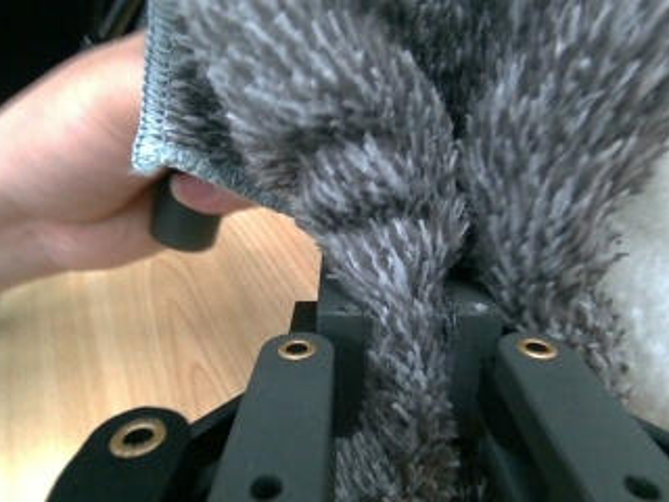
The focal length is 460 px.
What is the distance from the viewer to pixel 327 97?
0.238ft

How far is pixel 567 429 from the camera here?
5.4 centimetres

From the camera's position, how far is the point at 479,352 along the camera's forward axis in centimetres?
7.8

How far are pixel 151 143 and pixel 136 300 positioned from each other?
18.2 cm

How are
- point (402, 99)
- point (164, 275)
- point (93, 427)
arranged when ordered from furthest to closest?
point (164, 275), point (93, 427), point (402, 99)

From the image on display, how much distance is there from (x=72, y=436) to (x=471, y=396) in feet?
0.729

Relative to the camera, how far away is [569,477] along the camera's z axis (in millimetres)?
48

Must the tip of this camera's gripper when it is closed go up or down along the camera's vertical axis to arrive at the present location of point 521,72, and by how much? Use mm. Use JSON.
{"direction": "up", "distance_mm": 37}

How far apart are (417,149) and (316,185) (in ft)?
0.059

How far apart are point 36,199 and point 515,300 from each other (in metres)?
0.143

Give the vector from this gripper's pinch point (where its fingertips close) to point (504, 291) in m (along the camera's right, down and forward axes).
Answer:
(0.020, 0.001, -0.025)

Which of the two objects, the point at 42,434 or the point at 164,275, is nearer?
the point at 42,434

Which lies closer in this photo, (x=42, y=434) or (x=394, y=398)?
(x=394, y=398)

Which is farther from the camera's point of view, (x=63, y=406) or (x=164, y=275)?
(x=164, y=275)

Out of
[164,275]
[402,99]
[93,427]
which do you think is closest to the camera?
[402,99]

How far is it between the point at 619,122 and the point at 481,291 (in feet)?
0.122

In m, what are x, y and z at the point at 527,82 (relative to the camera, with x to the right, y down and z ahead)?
(0.033, -0.029, 0.076)

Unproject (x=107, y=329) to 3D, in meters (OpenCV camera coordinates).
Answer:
(-0.130, 0.045, 0.266)

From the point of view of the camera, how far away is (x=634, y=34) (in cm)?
6.8

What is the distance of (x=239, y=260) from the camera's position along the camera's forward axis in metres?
0.272

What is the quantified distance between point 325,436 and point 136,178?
0.118m

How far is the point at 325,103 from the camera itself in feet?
0.238

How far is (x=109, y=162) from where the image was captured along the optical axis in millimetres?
138

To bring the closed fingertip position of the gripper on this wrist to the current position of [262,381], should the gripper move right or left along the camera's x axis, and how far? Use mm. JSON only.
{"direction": "left", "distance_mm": 24}

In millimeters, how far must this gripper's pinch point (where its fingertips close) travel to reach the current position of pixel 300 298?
135

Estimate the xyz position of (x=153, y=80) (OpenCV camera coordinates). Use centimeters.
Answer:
(-4.4, -4.1, 11.2)

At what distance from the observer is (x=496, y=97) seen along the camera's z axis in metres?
0.078
